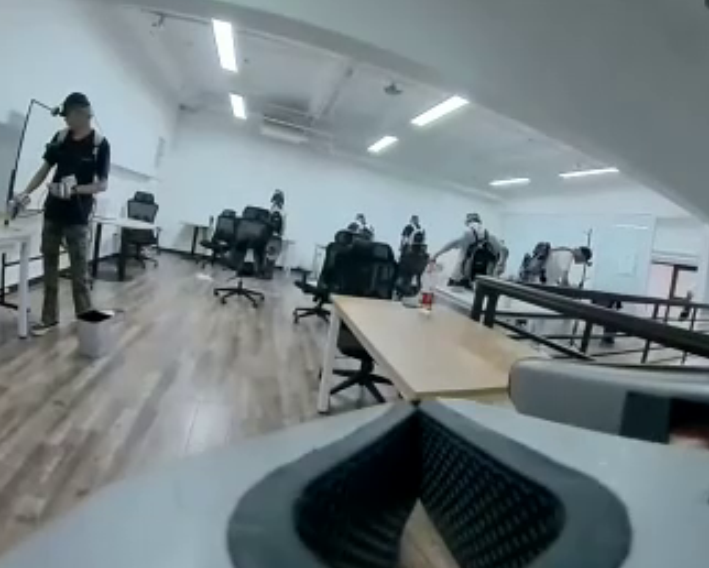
Question: What's the distance from my viewpoint to the spot at pixel (249,322)?
[1] 3.8 m
[2] 2.2 m
Answer: [1]

Question: How far back from the lens is the spot at pixel (313,342)?
[1] 3.5 m
[2] 6.7 m
Answer: [1]

Question: Order the spot at pixel (355,45) and the spot at pixel (683,86) by distance to the camera: which is closest?
[1] the spot at pixel (355,45)
[2] the spot at pixel (683,86)
Answer: [1]

Question: How much farther than the spot at pixel (516,58) is the spot at pixel (685,95) from the camera?
[1] 0.5 m
[2] 0.2 m
[3] 0.3 m
Answer: [3]

Question: Depth of the spot at pixel (496,390) from the viewer?
[1] 1.0 m
[2] 0.5 m
Answer: [1]

Question: how far the spot at pixel (249,322) from the spot at pixel (313,342)
[1] 0.8 m
[2] 3.8 m
[3] 1.8 m
Answer: [1]

